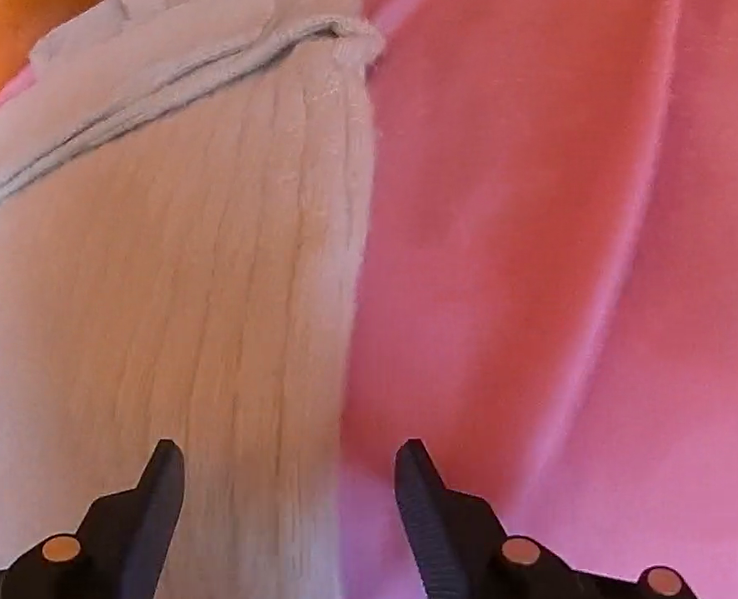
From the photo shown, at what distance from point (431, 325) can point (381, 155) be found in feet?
0.280

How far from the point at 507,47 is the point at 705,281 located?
0.151 meters

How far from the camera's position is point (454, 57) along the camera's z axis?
0.775 ft

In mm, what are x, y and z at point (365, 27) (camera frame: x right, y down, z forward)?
(3, -142, 243)

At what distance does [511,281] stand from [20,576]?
0.502 feet

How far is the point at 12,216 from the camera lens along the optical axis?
0.294m

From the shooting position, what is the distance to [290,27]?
254 mm

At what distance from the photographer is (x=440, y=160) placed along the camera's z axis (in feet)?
0.661

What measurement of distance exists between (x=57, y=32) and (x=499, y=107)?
41.7 cm

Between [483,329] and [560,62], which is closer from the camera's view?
[483,329]

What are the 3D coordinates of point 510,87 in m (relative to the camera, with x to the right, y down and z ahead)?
(0.067, -0.095, 0.214)

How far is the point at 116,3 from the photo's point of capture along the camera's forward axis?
1.236ft

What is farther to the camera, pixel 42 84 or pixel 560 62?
pixel 42 84

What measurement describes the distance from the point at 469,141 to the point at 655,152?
78 millimetres

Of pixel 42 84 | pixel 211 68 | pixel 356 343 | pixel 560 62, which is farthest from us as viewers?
pixel 42 84

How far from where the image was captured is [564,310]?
0.152 metres

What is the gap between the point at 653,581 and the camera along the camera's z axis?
0.234ft

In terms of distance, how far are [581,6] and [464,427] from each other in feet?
0.775

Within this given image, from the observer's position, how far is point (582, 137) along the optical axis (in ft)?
0.615

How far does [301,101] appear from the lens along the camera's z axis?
9.04 inches

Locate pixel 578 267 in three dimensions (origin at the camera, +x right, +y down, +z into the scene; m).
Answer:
(0.069, -0.011, 0.158)

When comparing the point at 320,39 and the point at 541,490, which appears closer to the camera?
the point at 541,490

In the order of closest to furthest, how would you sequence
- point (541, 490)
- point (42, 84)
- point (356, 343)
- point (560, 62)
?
point (541, 490) → point (356, 343) → point (560, 62) → point (42, 84)
